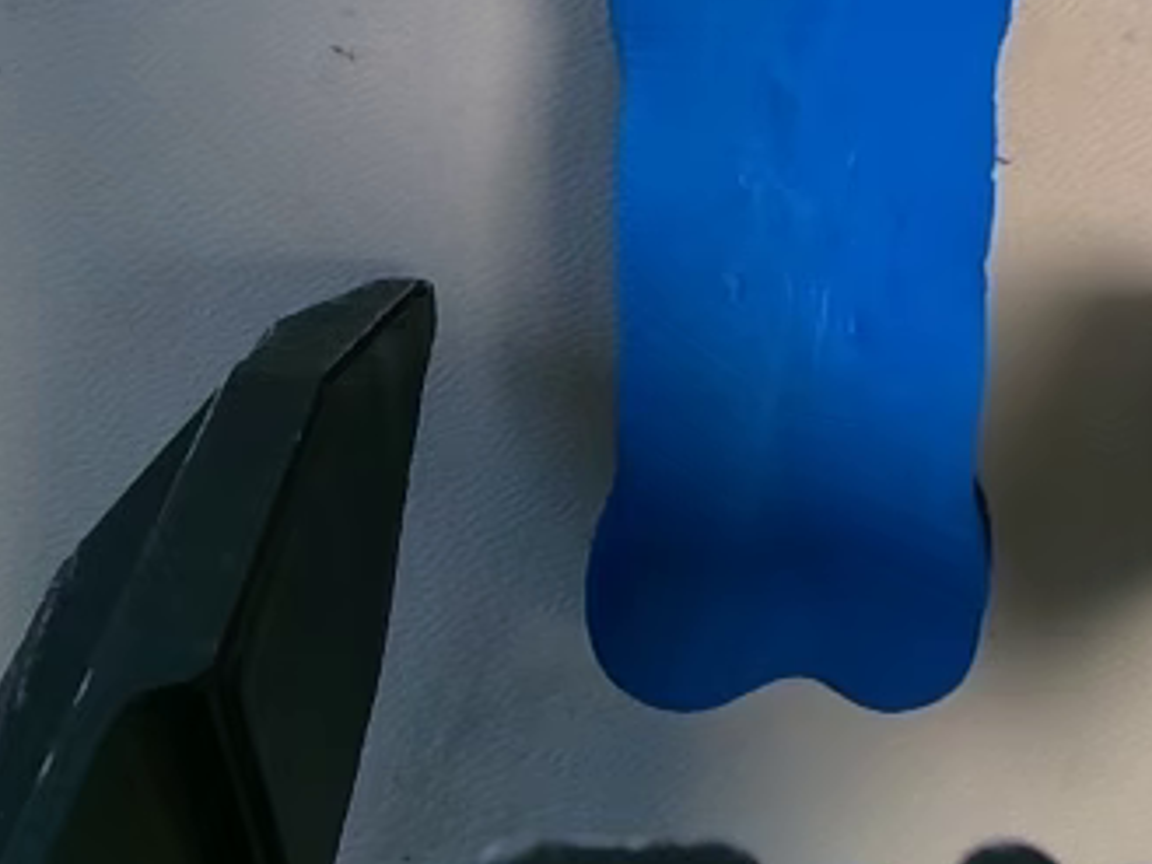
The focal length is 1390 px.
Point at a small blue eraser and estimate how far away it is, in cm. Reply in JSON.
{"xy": [803, 334], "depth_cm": 10.5}
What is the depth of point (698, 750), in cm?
11.7
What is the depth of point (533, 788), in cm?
11.8
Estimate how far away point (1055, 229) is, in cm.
11.6
